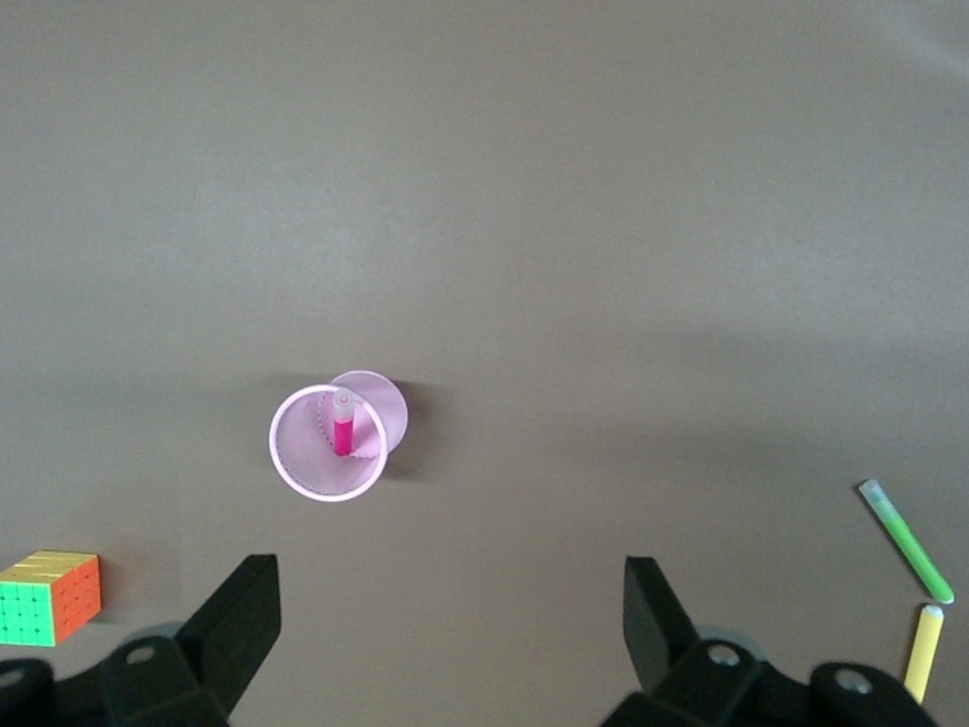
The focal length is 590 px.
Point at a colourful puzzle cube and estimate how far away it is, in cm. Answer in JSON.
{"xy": [49, 595], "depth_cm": 51.1}
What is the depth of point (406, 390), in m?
0.526
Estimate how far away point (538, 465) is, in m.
0.530
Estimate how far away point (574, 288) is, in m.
0.505
